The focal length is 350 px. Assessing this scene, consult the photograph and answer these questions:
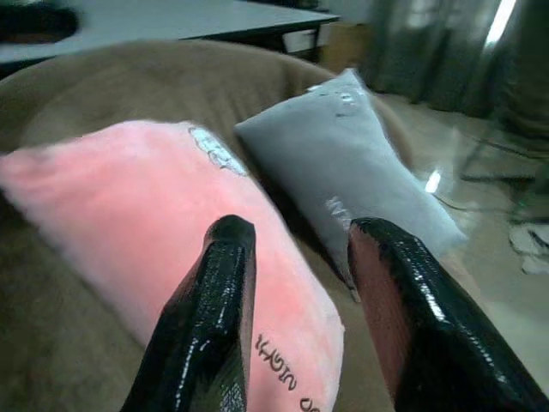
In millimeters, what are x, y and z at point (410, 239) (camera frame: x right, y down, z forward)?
(31, 8, 79)

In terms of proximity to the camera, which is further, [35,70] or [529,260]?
[529,260]

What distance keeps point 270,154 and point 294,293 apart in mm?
382

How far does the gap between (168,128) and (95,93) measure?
25.8cm

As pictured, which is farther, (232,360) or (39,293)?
(39,293)

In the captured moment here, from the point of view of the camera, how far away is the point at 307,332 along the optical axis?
312mm

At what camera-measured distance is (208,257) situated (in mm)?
73

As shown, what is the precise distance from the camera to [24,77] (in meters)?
0.495

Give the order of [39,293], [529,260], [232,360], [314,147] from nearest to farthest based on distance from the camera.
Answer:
[232,360] → [39,293] → [314,147] → [529,260]

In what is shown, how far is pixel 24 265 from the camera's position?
322 mm

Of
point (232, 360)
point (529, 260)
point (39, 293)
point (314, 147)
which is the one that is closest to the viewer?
point (232, 360)

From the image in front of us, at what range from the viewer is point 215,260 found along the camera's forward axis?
7.2 centimetres

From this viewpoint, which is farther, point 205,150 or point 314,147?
point 314,147

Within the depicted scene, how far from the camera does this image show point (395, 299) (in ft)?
0.228

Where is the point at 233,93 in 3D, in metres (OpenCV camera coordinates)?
(-0.083, -0.220, 0.713)

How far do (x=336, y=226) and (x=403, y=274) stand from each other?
1.803 ft

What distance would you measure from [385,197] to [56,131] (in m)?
0.501

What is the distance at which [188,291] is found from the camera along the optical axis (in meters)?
0.066

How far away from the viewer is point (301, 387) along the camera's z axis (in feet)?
0.906

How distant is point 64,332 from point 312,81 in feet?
2.222

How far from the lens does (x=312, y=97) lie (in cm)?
68.3

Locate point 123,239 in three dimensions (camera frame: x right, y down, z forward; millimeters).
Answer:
(-108, 26, 249)

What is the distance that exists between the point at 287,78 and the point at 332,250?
0.406 meters
